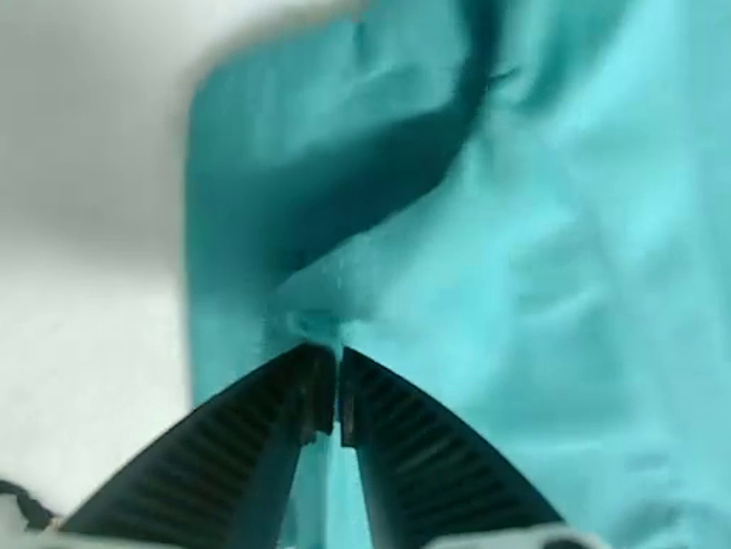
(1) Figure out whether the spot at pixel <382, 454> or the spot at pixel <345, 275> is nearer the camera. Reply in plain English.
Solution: Going with the spot at pixel <382, 454>.
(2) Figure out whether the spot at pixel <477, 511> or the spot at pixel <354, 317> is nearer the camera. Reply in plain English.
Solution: Going with the spot at pixel <477, 511>.
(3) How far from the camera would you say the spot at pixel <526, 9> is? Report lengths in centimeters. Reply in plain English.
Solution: It's about 11.5 centimeters away.
